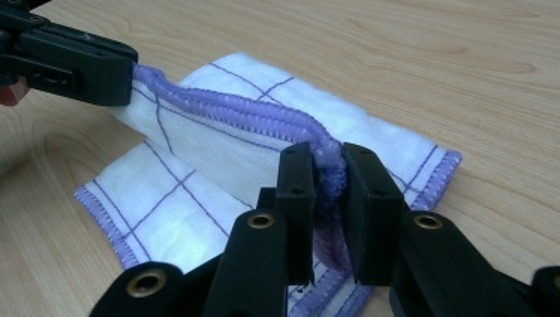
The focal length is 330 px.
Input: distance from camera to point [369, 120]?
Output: About 15.9 cm.
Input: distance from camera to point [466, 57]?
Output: About 21.1 cm.
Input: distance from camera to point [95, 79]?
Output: About 14.1 cm.
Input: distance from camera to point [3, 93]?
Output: About 15.6 cm.
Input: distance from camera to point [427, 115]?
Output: About 18.5 cm.
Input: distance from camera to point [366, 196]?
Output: About 7.1 cm.
